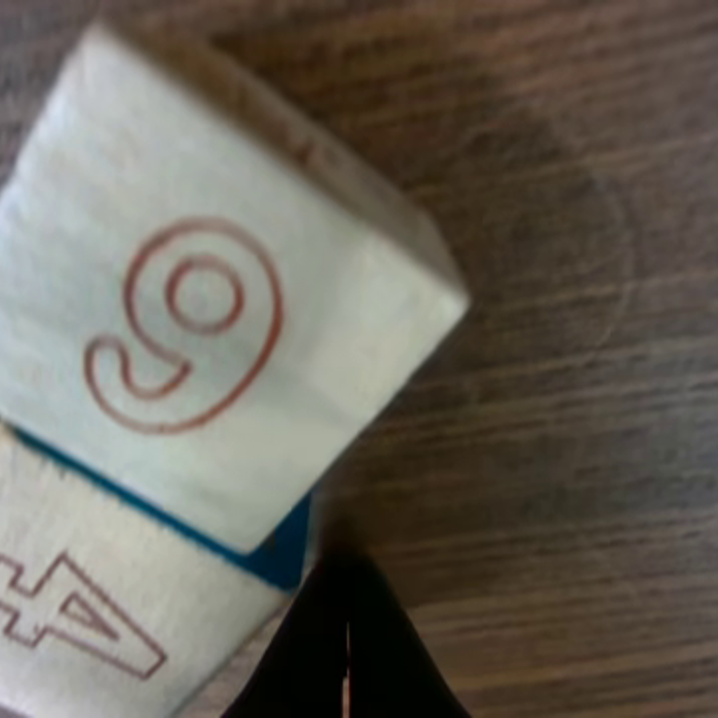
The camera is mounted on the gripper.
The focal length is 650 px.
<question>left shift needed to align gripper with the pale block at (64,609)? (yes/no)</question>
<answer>Yes</answer>
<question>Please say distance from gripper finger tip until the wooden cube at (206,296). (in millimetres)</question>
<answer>63 millimetres away.</answer>
